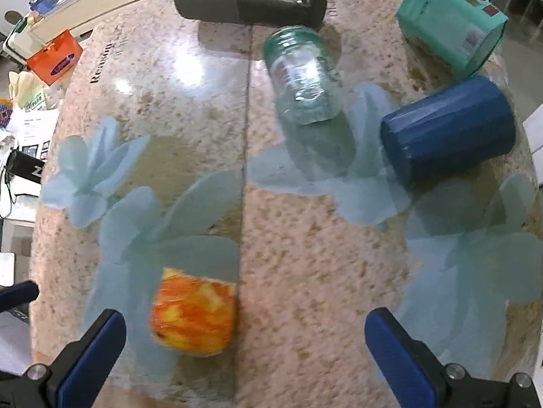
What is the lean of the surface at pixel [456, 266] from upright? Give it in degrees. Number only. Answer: 90
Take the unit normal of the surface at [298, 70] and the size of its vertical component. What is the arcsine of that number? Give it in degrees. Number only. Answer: 80
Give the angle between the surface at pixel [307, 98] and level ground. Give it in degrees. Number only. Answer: 88
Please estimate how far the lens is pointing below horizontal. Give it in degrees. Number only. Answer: 73
